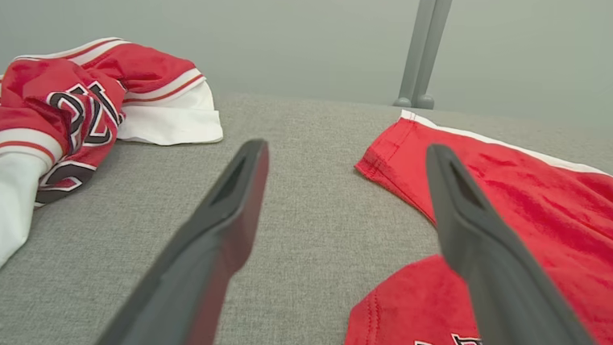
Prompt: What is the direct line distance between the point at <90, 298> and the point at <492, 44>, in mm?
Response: ~770 millimetres

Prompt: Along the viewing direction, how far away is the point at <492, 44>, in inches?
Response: 28.9 inches from the camera.

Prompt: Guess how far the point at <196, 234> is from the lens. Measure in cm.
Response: Looks like 7.8 centimetres.

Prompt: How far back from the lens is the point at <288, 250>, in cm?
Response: Around 26.3 centimetres.

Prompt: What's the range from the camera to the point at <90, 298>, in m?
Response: 0.227 metres or so.

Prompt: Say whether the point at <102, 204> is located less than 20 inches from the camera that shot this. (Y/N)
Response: Y

